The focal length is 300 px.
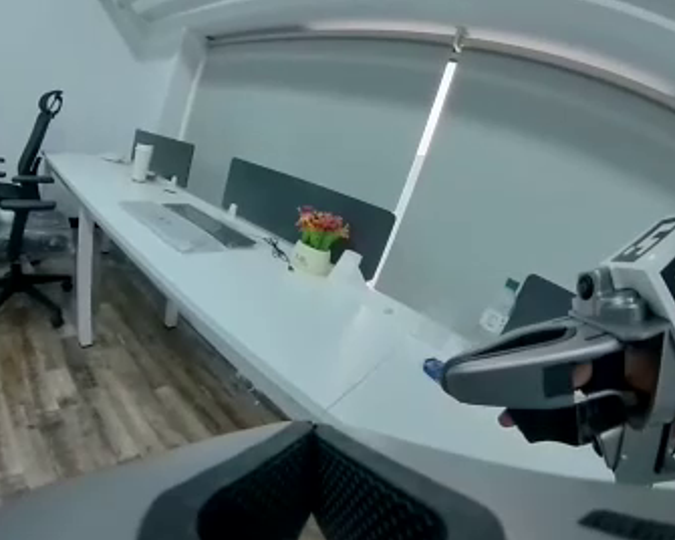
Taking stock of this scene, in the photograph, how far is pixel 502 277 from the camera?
1.044 meters

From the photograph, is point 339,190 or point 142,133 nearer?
point 339,190

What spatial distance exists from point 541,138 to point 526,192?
205 mm

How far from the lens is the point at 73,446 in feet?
2.378

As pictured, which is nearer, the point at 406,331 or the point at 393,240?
the point at 406,331

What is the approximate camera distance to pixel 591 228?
2.881ft

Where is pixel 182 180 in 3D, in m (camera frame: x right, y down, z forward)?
(-0.816, -0.485, 1.465)

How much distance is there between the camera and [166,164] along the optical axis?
1.514m

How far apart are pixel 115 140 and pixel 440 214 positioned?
2.739 metres

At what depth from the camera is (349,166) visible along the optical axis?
4.387 feet

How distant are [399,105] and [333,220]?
672 millimetres

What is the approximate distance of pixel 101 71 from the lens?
1.849 m

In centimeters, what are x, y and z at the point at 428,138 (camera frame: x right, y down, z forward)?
(36.6, -52.7, 115.5)

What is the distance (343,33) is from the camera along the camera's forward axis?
1282 millimetres

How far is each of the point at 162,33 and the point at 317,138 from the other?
5.986 feet

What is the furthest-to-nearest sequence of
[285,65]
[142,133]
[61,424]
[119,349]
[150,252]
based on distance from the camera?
[142,133] → [285,65] → [119,349] → [61,424] → [150,252]

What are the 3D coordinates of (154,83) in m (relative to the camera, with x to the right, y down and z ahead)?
(-1.356, -1.435, 1.867)

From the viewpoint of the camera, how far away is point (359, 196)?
1.323 m

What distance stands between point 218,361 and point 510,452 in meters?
1.382

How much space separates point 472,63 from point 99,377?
2019 mm

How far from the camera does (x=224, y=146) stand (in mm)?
1768

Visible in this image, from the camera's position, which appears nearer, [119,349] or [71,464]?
[71,464]

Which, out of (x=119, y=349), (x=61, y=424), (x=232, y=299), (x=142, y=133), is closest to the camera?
(x=232, y=299)
